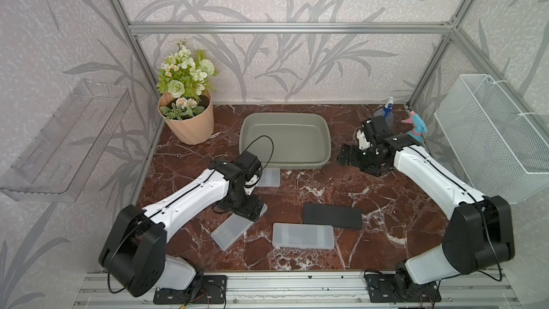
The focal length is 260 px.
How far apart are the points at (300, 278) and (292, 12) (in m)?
0.884
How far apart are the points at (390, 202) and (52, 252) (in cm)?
101.0
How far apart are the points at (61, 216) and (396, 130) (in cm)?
120.6
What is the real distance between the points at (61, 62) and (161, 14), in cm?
37.6
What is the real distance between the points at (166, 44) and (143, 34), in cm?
8.5
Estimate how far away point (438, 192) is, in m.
0.504
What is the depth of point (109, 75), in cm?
89.4
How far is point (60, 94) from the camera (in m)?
0.690
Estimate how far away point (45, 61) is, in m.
0.645
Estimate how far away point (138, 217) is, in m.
0.444
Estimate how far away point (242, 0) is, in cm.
90.8
